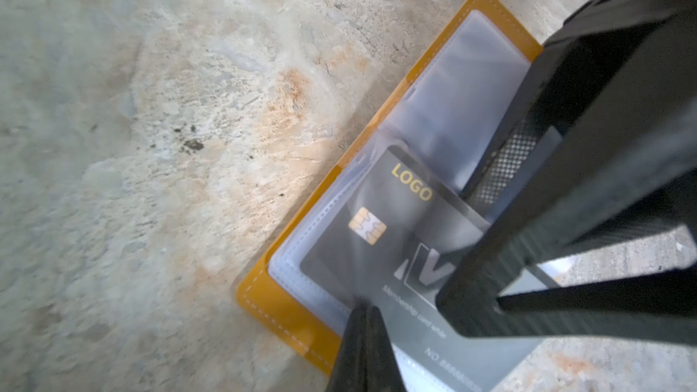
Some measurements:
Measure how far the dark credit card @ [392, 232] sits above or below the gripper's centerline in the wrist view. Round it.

3 cm up

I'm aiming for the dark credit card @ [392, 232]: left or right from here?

right

